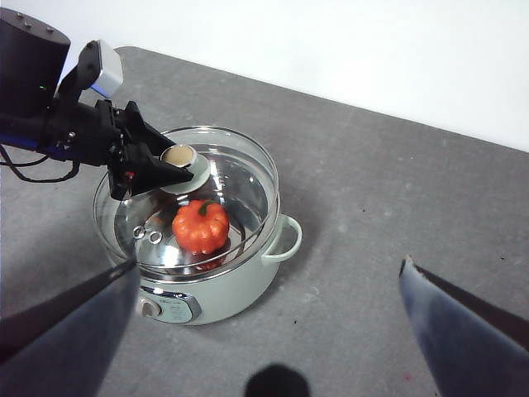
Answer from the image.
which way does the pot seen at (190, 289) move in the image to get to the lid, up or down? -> Up
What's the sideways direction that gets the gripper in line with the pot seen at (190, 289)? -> Left
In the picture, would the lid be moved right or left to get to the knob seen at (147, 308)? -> Left
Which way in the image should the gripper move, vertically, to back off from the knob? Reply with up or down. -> Up
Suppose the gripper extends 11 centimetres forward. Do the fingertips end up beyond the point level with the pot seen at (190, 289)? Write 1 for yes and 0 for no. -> 0
